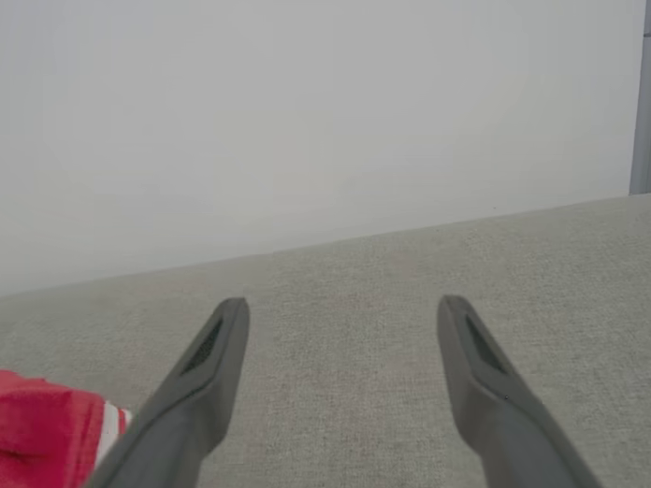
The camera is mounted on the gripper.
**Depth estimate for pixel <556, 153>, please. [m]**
It's roughly 0.520 m from the lens.

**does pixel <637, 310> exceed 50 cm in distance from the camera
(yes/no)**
no

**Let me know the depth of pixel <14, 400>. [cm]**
Its depth is about 18.9 cm.

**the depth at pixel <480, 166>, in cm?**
Maybe 53.4 cm.

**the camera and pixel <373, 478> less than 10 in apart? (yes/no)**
yes

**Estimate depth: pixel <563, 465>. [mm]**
Approximately 64 mm.

